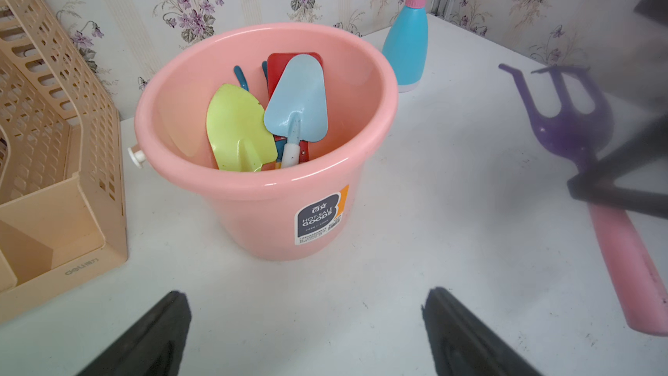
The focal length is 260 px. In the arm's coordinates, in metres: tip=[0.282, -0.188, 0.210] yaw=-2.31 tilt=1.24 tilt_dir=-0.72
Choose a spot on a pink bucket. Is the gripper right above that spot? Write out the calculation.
Pink bucket: pixel (282, 210)
Where the gripper would land: (318, 374)
Offset right in the picture ≈ -0.022 m
Offset up in the picture ≈ 0.080 m
Picture right, in the arm's axes = (cos(yaw), sin(yaw)) = (cos(-2.31), sin(-2.31)) = (-0.674, -0.739)
Picture up, in the arm's axes = (-sin(yaw), cos(yaw)) = (0.739, -0.674)
Move = offset right · picture right + offset up · picture up = -0.022 · (-0.674, -0.739) + 0.080 · (0.739, -0.674) = (0.074, -0.038) m
New position = tip + move = (0.282, -0.188) + (0.074, -0.038) = (0.356, -0.226) m
Distance to move = √(0.074² + (-0.038)²) = 0.083 m
Lined up (within 0.02 m)? 0.083 ≥ 0.02, so no
